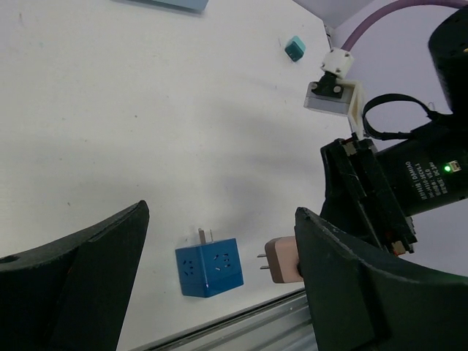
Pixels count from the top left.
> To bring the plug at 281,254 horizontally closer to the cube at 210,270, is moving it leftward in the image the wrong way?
no
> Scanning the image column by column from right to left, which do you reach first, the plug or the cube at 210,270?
the plug
